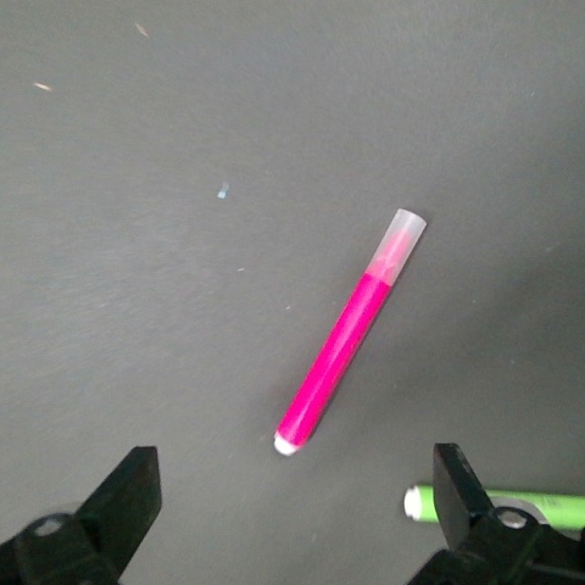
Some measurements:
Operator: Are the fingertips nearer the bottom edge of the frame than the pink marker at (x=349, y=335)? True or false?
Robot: True.
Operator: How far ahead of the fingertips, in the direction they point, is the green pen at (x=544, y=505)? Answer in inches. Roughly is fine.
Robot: 3 in.
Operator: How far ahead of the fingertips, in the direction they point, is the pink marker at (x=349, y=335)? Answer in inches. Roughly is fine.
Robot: 3 in.
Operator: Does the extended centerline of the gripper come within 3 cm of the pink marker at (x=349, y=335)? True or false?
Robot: False.
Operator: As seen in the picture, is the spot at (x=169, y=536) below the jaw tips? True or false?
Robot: True.
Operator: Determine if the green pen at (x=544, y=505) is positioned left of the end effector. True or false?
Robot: False.
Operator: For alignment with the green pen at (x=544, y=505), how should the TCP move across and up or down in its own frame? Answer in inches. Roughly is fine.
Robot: 5 in right / 2 in down.
